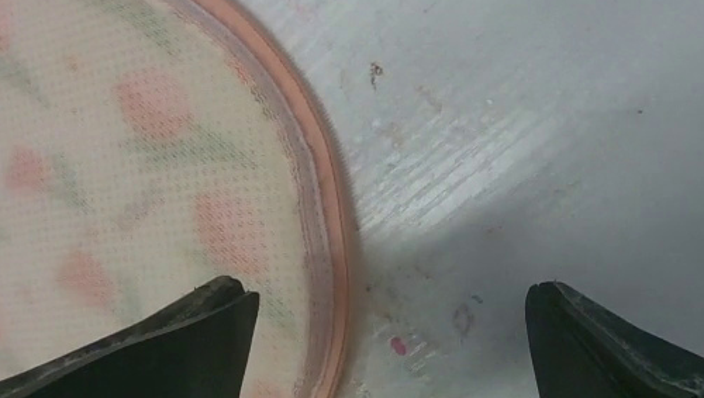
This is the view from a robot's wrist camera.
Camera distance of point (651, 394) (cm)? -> Roughly 7.5 cm
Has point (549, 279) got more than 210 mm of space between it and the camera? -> No
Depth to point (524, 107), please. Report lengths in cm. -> Roughly 15.1 cm
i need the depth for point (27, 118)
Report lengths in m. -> Roughly 0.217 m
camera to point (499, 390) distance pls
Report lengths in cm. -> Roughly 15.7 cm
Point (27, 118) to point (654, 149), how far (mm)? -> Roughly 198 mm
